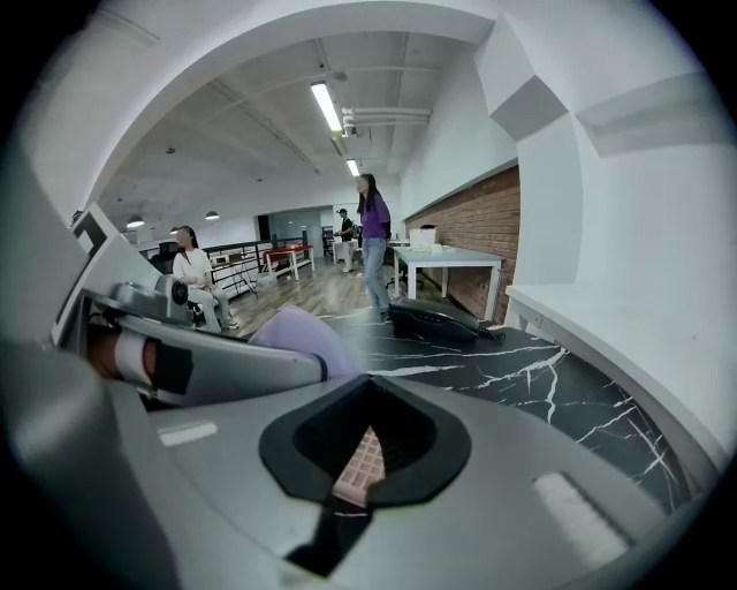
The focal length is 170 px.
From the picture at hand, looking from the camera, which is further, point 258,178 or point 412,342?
point 258,178

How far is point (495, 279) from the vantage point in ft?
4.021

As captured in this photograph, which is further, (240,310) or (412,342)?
(240,310)

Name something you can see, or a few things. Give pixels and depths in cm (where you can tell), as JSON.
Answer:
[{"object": "dish", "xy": [359, 458]}, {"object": "soap", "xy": [303, 338], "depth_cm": 9.1}]

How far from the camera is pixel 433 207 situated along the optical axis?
2.793 metres

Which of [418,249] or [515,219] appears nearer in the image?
[515,219]

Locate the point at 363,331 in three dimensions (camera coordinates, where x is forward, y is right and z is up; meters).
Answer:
(0.367, -0.025, -0.086)

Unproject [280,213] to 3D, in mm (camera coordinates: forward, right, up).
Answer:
(4835, -2986, 2446)

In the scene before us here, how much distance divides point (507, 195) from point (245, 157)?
17.675 feet

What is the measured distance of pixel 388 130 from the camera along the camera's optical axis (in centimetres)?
279.0

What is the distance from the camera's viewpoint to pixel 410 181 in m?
3.659

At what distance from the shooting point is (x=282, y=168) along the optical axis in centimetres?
422.1

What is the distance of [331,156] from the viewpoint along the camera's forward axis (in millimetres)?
3993

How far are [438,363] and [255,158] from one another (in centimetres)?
562.9

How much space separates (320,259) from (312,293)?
108.54 inches

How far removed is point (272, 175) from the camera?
4235 millimetres

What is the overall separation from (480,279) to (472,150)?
119.6 cm

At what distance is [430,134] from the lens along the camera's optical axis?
6.662 feet
